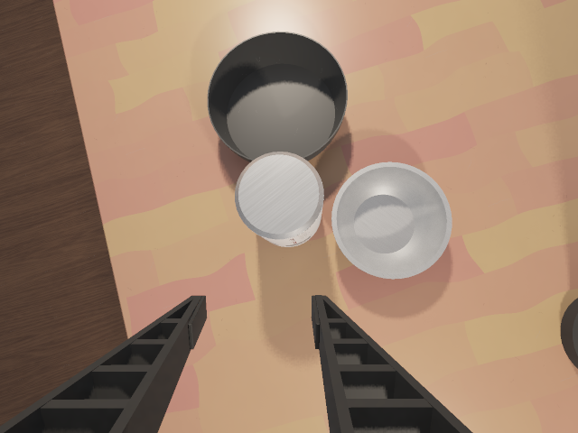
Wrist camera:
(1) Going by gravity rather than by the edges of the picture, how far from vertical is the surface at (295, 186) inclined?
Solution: 90 deg
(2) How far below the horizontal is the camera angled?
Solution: 81 deg
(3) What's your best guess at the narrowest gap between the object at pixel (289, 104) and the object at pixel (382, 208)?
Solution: 4.1 cm
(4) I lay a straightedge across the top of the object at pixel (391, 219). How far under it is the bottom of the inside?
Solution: 3.6 cm
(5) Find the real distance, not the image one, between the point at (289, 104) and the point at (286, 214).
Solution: 18.2 cm
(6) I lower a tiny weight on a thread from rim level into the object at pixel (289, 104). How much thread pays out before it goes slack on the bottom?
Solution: 4.4 cm
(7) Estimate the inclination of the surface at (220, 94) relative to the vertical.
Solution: 14 deg
